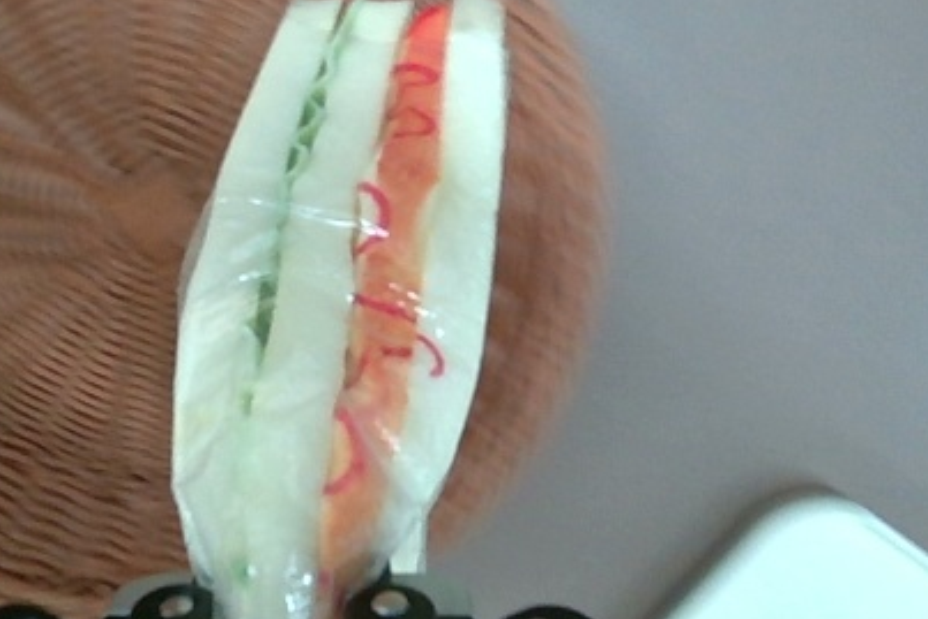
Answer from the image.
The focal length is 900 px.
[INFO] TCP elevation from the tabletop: 183 mm.
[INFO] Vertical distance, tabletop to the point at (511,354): 52 mm.
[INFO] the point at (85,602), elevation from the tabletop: 57 mm.
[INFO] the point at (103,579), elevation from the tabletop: 49 mm.
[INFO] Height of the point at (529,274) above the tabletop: 50 mm.
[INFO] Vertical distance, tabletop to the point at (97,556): 41 mm.
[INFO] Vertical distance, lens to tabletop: 325 mm.
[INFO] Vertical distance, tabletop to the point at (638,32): 0 mm.
